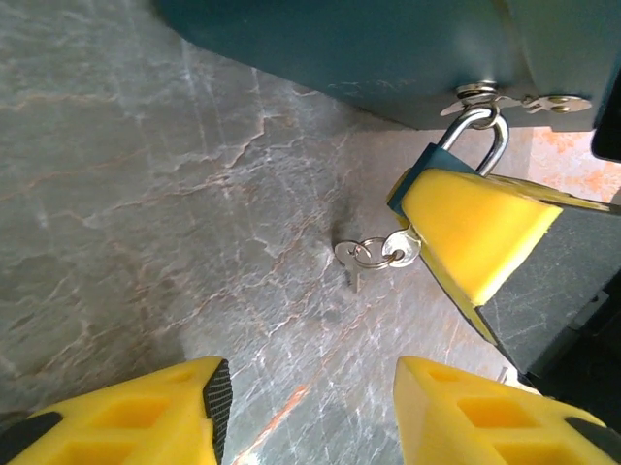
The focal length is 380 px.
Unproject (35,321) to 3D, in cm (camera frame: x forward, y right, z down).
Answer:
(6.7, -4.8, 1.6)

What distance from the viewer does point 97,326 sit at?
76 millimetres

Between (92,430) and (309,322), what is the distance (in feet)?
0.278

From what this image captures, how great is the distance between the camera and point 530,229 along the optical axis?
103mm

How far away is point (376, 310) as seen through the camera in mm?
183

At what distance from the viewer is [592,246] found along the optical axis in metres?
0.108

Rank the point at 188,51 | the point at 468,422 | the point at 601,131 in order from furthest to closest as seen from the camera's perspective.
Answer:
1. the point at 601,131
2. the point at 188,51
3. the point at 468,422

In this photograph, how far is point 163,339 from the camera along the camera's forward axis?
8.9 centimetres

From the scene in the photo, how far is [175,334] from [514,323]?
97 millimetres

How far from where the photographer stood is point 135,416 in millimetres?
73

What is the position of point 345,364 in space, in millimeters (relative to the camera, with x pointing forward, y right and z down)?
(164, 17, 57)

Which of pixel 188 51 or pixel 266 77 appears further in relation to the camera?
pixel 266 77

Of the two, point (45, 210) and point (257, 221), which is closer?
point (45, 210)

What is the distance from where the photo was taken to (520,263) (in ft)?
0.349

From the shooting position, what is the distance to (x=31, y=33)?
0.062 meters

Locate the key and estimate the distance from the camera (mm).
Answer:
(400, 248), 129 mm

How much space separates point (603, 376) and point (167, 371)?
129 millimetres

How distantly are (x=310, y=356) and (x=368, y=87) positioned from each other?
95 millimetres
